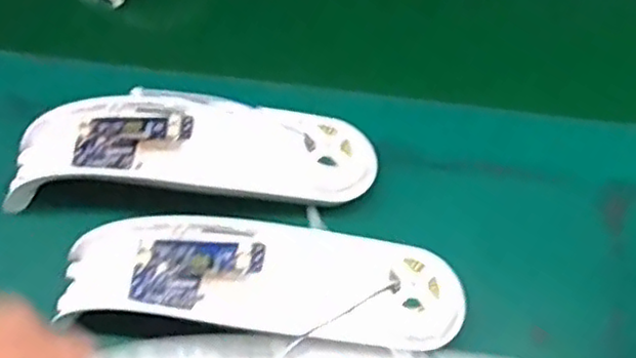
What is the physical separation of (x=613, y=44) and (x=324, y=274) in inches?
10.52

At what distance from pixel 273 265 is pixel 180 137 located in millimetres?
91

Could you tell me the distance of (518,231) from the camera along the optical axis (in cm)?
37.0

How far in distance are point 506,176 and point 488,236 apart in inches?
1.40

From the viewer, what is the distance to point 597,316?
35.2 centimetres

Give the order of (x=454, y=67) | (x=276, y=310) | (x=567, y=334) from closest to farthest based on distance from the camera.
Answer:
(x=276, y=310), (x=567, y=334), (x=454, y=67)

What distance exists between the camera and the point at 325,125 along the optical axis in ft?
1.252

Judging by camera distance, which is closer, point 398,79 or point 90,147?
point 90,147

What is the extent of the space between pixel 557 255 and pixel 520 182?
0.045 meters

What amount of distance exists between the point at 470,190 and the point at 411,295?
3.23 inches

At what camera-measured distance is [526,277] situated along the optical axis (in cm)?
36.4

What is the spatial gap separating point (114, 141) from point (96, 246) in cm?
5.7

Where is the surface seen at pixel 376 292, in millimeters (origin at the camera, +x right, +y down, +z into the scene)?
(28, 53, 318)

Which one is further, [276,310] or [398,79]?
[398,79]

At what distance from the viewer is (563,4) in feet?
1.548

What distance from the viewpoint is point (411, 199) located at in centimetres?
37.6

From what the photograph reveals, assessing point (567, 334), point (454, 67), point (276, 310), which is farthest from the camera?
point (454, 67)

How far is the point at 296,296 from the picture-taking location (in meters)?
0.315

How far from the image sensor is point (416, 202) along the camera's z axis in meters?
0.375

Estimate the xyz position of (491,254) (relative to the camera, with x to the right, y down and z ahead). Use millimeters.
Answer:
(94, 41, 368)

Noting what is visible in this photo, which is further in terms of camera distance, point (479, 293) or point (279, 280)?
point (479, 293)

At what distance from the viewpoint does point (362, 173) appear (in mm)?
376

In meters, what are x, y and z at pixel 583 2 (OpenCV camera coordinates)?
(0.182, -0.120, 0.465)
